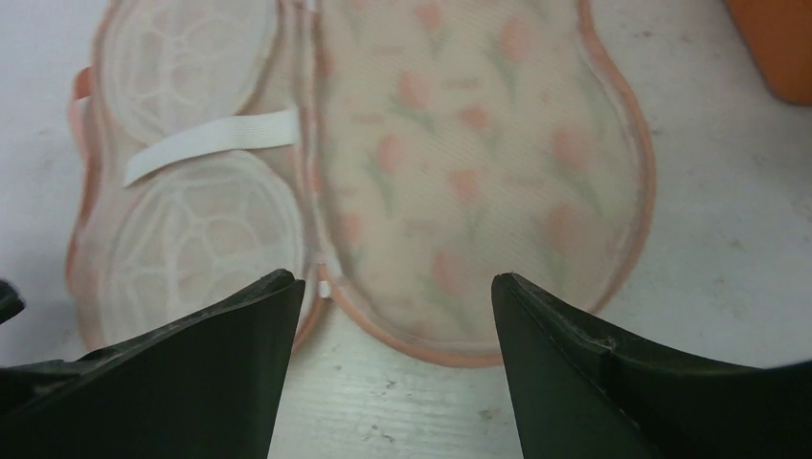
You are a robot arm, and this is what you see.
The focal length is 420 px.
- which way does the bag seen at (390, 147) need to move to get to the orange bin seen at (774, 21)? left or right?
- right
- After a forward step of 0.07 m, would the gripper's fingertips sit beyond the orange bin seen at (774, 21)? (yes/no)
- no
